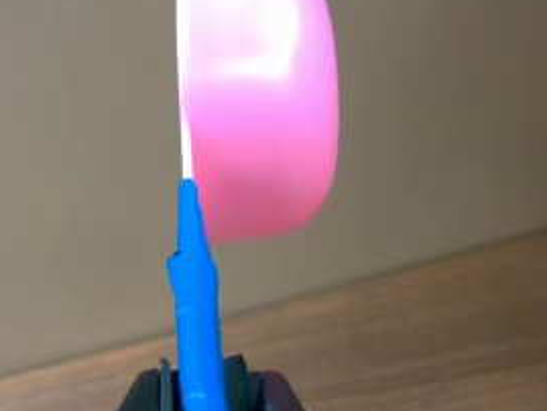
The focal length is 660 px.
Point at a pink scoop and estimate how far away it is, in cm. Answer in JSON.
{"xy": [257, 53], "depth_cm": 12.8}
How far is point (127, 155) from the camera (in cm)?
54.0
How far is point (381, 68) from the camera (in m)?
0.520
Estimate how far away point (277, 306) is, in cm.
63.4
